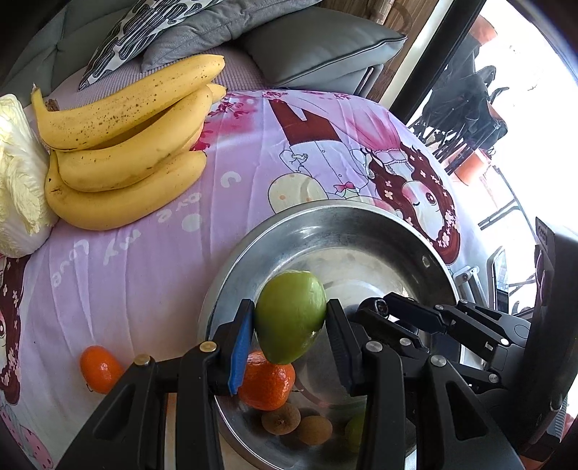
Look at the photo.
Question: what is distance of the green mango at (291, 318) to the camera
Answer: Maybe 106 mm.

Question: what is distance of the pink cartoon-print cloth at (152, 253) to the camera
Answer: Maybe 156 mm.

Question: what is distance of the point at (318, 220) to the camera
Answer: Maybe 177 mm.

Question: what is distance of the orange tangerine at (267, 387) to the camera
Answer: Maybe 110 mm.

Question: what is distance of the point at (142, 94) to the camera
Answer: Maybe 110 mm.

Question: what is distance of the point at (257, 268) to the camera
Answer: Maybe 157 mm.

